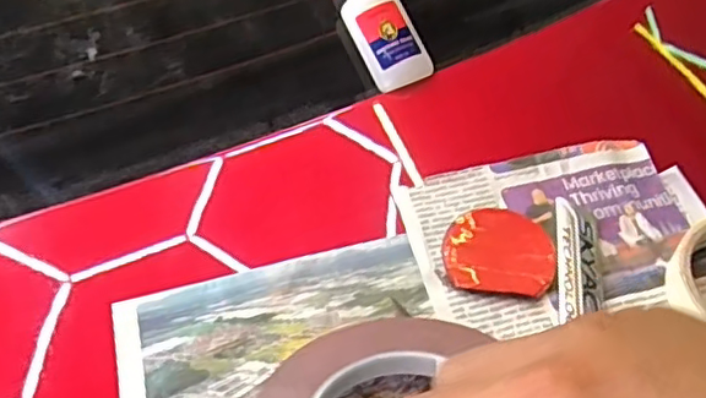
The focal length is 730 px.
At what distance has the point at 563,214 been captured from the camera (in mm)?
397

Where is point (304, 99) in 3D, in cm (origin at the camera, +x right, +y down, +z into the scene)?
(-3.0, -6.2, 45.9)

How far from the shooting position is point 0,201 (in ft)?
1.379

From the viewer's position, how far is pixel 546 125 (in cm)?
254.9

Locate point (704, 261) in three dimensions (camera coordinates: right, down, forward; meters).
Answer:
(0.184, 0.033, 0.381)

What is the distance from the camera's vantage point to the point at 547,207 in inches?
15.79

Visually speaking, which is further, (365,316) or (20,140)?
(20,140)

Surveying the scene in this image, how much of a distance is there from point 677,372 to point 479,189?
236 millimetres

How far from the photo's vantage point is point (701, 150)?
1.941 m

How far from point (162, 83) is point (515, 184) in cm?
21.9

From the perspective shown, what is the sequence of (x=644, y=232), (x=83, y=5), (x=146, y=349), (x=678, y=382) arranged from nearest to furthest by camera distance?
(x=678, y=382)
(x=146, y=349)
(x=644, y=232)
(x=83, y=5)

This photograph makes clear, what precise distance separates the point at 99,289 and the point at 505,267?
0.207 metres

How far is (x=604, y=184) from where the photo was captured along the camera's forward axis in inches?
16.17

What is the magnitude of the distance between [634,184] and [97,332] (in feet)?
0.977

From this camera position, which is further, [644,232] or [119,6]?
[119,6]

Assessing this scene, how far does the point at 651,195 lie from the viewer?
0.409m

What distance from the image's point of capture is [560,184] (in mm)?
411

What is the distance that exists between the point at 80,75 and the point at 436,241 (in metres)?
0.234

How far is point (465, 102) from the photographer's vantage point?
2.481 metres

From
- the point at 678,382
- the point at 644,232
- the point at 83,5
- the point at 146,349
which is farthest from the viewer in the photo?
the point at 83,5

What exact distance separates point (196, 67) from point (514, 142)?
84.63 inches

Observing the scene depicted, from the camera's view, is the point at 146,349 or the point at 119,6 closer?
the point at 146,349

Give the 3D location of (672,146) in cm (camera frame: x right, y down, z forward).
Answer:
(90.5, -14.9, 206.0)
